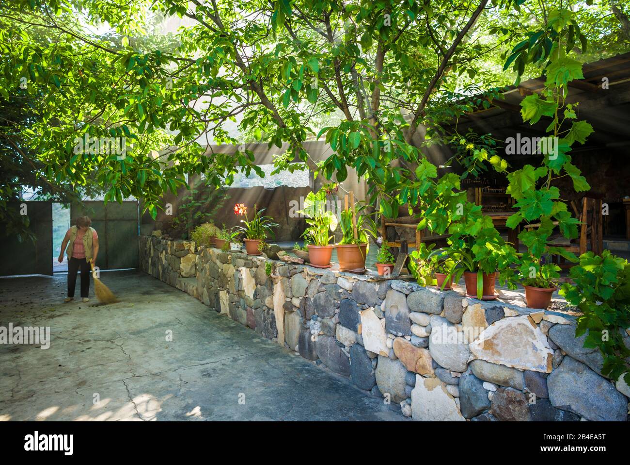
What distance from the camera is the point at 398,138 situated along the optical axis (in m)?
3.26

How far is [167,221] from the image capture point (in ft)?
38.0

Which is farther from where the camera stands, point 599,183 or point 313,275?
point 599,183

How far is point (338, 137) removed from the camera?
8.84ft

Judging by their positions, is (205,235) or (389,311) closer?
(389,311)

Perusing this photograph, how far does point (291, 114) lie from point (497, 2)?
7.58ft

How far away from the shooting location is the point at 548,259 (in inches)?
160

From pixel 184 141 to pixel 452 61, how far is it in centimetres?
357

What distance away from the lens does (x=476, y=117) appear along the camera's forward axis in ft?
23.5

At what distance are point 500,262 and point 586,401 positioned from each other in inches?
35.6

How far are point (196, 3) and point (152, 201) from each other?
7.33 feet

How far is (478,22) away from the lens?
11.9 m

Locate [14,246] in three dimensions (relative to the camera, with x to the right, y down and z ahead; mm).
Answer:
(-7812, 371, 10586)

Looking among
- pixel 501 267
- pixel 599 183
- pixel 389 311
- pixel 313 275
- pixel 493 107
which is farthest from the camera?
pixel 599 183

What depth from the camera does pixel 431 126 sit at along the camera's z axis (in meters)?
5.60

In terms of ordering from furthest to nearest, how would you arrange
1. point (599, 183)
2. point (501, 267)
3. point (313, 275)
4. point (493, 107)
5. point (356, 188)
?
point (356, 188) > point (599, 183) > point (493, 107) > point (313, 275) > point (501, 267)

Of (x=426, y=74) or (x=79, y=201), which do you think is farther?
(x=79, y=201)

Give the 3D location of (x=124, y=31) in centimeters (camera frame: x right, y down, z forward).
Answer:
(-250, -264, 536)

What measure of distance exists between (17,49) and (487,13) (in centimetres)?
1021

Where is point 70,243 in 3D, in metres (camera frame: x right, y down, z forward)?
(-4.43, 0.21, 7.39)

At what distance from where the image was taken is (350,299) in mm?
3896

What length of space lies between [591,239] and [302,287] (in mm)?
3009

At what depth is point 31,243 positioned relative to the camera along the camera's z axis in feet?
35.2
